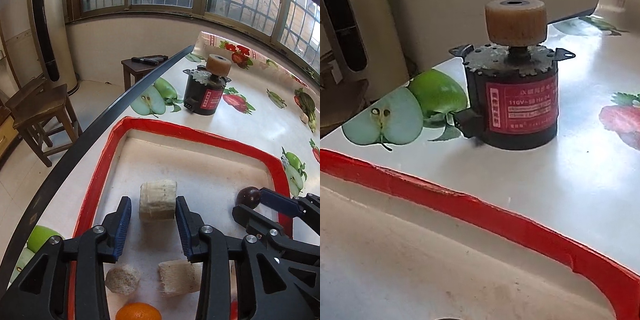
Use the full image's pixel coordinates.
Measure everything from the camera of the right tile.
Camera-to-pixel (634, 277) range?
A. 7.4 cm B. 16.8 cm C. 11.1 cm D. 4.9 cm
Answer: C
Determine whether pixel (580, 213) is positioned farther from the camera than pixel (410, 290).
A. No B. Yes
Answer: B
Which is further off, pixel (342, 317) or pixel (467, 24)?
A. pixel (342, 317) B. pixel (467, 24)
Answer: B
